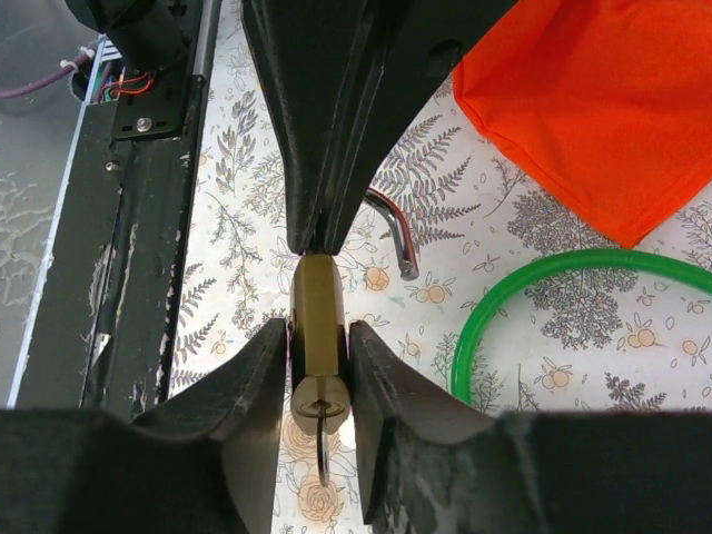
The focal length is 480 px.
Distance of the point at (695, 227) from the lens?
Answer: It's roughly 13.4 in from the lens.
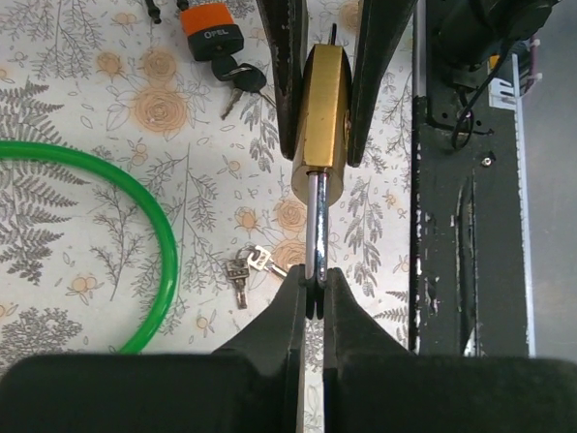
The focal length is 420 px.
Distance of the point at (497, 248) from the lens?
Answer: It's roughly 15.6 in from the lens.
